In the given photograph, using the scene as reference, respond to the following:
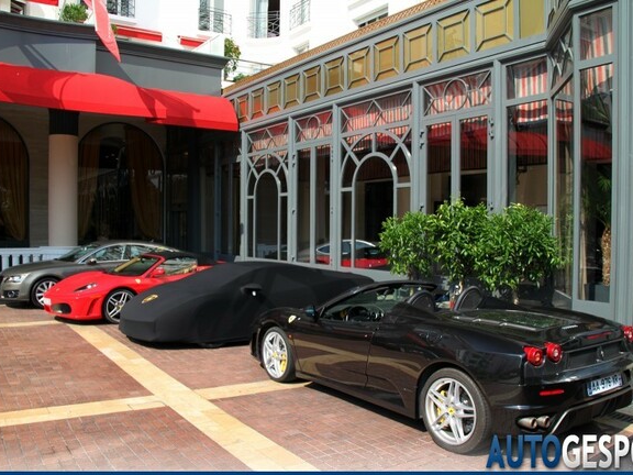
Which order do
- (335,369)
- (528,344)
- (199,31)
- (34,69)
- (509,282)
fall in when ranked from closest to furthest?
1. (528,344)
2. (335,369)
3. (509,282)
4. (34,69)
5. (199,31)

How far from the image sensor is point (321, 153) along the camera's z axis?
1285cm

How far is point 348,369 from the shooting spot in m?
5.36

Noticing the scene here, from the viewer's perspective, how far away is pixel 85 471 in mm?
4030

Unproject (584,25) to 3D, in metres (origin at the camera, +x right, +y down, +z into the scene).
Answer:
(3.02, -2.38, 6.53)

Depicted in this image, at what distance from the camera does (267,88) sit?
14690mm

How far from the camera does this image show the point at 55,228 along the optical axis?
1598 centimetres

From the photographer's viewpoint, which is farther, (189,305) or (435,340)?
(189,305)

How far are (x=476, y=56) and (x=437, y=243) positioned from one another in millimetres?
3486

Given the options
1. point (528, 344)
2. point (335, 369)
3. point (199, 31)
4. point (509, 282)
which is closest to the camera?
point (528, 344)

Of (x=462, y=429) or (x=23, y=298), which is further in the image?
(x=23, y=298)

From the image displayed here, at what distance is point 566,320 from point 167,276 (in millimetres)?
7410

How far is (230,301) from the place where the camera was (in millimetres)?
8135

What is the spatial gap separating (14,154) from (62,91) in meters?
5.71

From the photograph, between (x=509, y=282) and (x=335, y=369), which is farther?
(x=509, y=282)

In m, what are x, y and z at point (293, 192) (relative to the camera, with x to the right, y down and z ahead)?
(-0.53, -1.04, 13.56)

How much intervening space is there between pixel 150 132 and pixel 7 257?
7.61 m

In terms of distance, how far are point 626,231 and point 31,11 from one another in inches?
1033

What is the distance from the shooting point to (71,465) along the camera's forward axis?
4.12 m

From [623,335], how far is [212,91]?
47.2 ft

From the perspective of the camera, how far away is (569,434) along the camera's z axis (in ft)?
15.4

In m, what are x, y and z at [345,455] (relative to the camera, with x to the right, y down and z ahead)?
(0.22, 1.64, 4.36)

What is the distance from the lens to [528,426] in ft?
13.1
